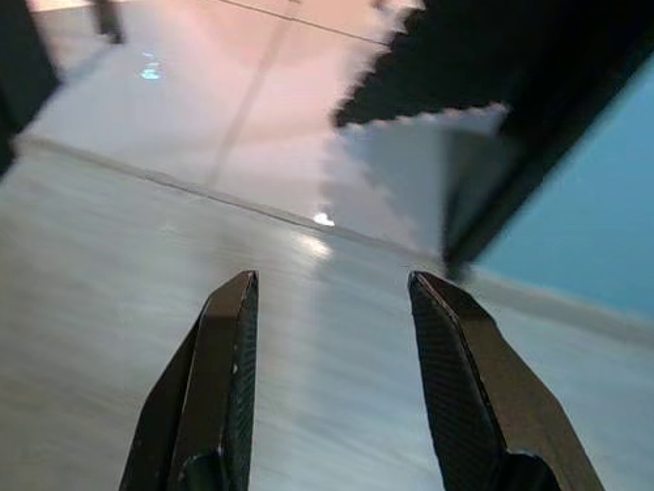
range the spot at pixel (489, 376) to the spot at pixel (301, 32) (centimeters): 117.0
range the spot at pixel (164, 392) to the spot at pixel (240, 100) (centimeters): 100.2
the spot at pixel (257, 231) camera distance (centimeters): 88.8
